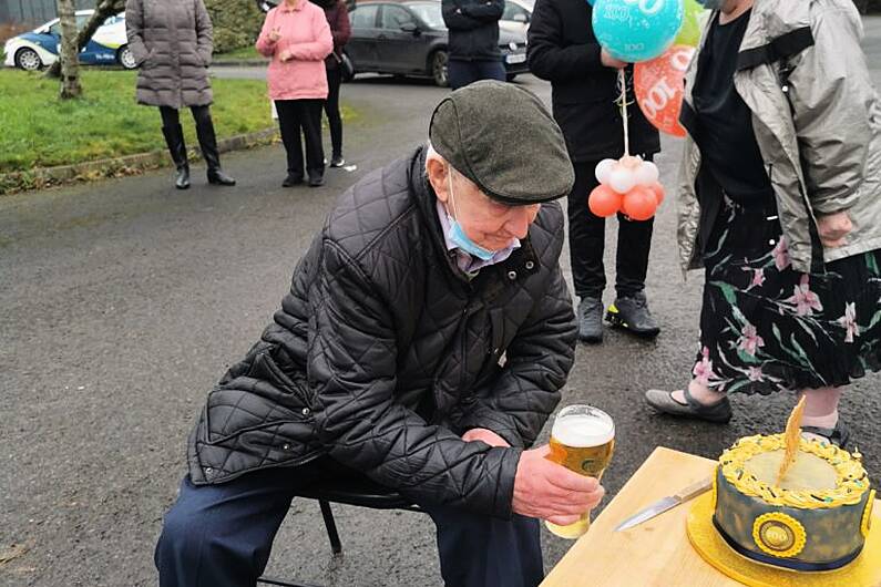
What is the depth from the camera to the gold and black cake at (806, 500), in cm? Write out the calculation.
Edge pixels: (714, 493), (875, 493)
True size across the view ≈ 30.4 cm
Size in the image = 875 − 714 = 161 px
Focal length ≈ 860 px
Depth = focal length × true size / size in the image = 860 × 30.4 / 161 = 162.4 cm
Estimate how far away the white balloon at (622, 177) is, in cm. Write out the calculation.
Edge pixels: (621, 165), (621, 194)
True size across the view ≈ 11.7 cm
Size in the image = 194 − 165 = 29 px
Depth = focal length × true size / size in the image = 860 × 11.7 / 29 = 347.0 cm
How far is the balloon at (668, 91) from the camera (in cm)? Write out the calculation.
Edge pixels: (678, 44), (669, 136)
True size across the view ≈ 36.7 cm
Size in the image = √((678 − 669)² + (136 − 44)²) = 92 px
Depth = focal length × true size / size in the image = 860 × 36.7 / 92 = 343.1 cm
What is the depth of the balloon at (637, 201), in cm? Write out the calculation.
Edge pixels: (621, 204), (658, 204)
True size across the view ≈ 14.9 cm
Size in the image = 658 − 621 = 37 px
Depth = focal length × true size / size in the image = 860 × 14.9 / 37 = 346.3 cm
